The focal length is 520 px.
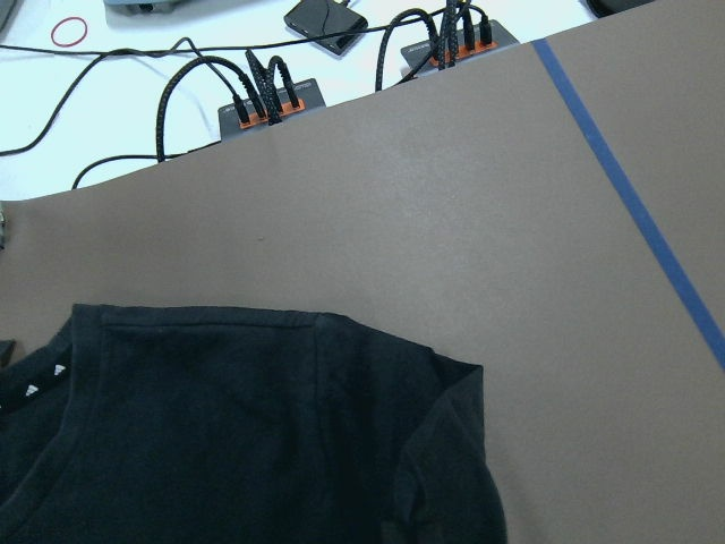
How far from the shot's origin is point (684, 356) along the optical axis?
0.270 metres

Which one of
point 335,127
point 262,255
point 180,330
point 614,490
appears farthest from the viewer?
point 335,127

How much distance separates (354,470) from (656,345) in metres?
0.170

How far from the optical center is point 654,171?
0.311 meters

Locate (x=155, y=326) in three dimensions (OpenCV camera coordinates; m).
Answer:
(-0.118, 0.032, 0.298)

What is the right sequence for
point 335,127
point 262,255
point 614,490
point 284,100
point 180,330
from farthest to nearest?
point 284,100 > point 335,127 > point 262,255 > point 180,330 > point 614,490

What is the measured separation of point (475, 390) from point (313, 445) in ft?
0.297

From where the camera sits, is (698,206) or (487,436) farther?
(698,206)

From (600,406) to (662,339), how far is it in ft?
0.163

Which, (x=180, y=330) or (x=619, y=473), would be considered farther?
(x=180, y=330)

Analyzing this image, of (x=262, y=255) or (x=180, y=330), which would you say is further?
(x=262, y=255)

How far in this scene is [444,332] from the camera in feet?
0.946

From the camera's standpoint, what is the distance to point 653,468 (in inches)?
9.93

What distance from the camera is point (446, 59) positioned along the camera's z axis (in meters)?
0.433

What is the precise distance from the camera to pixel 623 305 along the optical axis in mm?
283

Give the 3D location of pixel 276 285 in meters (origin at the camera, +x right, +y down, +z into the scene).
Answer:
(-0.051, 0.009, 0.309)

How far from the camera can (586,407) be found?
0.872 ft

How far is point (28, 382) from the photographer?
0.973ft

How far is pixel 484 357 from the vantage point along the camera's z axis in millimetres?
281

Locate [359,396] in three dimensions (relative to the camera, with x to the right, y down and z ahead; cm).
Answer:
(-0.2, 6.6, 27.5)

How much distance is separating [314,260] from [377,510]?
0.141 meters

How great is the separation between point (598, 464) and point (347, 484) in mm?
124

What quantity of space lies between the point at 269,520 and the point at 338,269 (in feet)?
0.452
